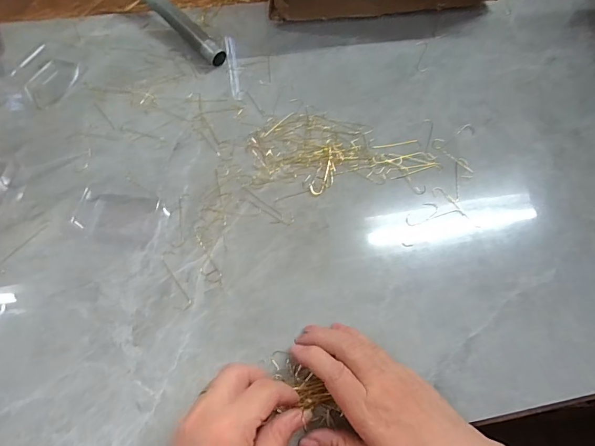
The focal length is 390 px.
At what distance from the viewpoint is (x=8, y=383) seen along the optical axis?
0.323 meters

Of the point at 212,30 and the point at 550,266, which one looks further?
the point at 212,30

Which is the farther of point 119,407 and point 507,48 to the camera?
point 507,48

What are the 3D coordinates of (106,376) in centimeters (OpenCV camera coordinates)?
(-16.0, 12.8, 32.6)

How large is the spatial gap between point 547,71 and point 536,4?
0.176 m

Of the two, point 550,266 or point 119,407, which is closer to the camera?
point 119,407

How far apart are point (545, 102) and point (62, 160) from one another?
2.023 feet

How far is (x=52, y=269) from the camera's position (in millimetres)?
372

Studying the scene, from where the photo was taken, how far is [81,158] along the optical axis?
0.441 m

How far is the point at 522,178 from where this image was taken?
449 mm

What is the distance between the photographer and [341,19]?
0.586 m

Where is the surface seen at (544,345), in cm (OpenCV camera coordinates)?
(22.6, 11.2, 35.7)

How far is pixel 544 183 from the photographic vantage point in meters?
0.450

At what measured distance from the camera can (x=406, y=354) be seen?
0.345m

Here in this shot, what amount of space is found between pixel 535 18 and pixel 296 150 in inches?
19.11

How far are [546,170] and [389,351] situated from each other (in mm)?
302

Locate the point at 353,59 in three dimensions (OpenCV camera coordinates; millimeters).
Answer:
(78, -228, 543)

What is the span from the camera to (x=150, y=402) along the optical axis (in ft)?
1.042

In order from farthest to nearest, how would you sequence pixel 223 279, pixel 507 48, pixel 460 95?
1. pixel 507 48
2. pixel 460 95
3. pixel 223 279

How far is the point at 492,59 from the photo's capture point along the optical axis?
573mm

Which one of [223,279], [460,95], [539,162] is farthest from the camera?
[460,95]

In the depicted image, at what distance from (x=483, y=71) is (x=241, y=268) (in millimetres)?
455

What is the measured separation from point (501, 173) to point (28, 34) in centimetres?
64.2
